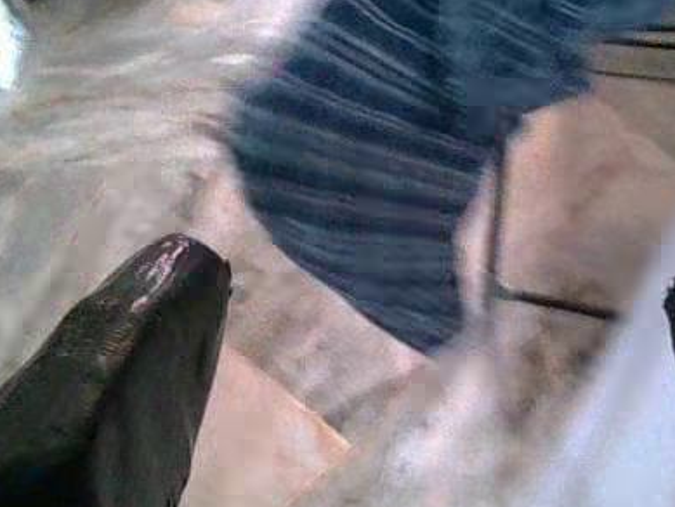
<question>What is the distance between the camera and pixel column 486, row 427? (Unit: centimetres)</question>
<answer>91.2 cm</answer>
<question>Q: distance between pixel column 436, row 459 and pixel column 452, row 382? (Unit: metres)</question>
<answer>0.118 m</answer>
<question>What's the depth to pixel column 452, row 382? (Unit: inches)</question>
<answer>38.2 in</answer>
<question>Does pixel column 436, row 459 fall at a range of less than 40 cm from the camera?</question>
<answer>nope</answer>
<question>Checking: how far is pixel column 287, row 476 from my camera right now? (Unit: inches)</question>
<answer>35.8 in</answer>
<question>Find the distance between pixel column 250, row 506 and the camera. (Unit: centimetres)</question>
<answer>88.8 cm</answer>
